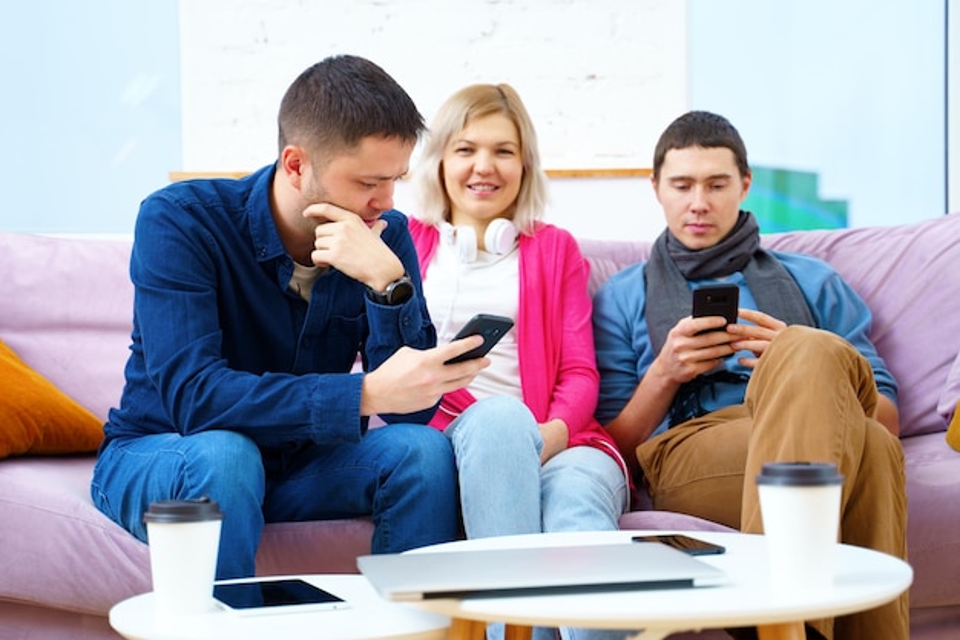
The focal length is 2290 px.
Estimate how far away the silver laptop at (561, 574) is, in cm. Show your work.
Edges: (366, 579), (705, 563)
Actual span parallel to the image plane ≈ 33.9 cm
Apparent span = sqrt((705 - 366)^2 + (579 - 563)^2) = 339 px
Depth = focal length * actual span / apparent span = 2290 * 33.9 / 339 = 229.0 cm
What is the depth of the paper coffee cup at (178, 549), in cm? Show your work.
Edges: (183, 500), (182, 615)
Actual span parallel to the image plane ≈ 11.7 cm
Apparent span = sqrt((183 - 182)^2 + (615 - 500)^2) = 115 px
Depth = focal length * actual span / apparent span = 2290 * 11.7 / 115 = 233.0 cm
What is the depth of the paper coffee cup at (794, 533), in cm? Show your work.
Edges: (799, 462), (799, 588)
Actual span parallel to the image plane ≈ 12.5 cm
Apparent span = 588 - 462 = 126 px
Depth = focal length * actual span / apparent span = 2290 * 12.5 / 126 = 227.2 cm
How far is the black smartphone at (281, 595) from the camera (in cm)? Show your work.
Edges: (216, 601), (340, 597)
Actual span parallel to the image plane ≈ 13.2 cm
Apparent span = sqrt((340 - 216)^2 + (601 - 597)^2) = 124 px
Depth = focal length * actual span / apparent span = 2290 * 13.2 / 124 = 243.8 cm
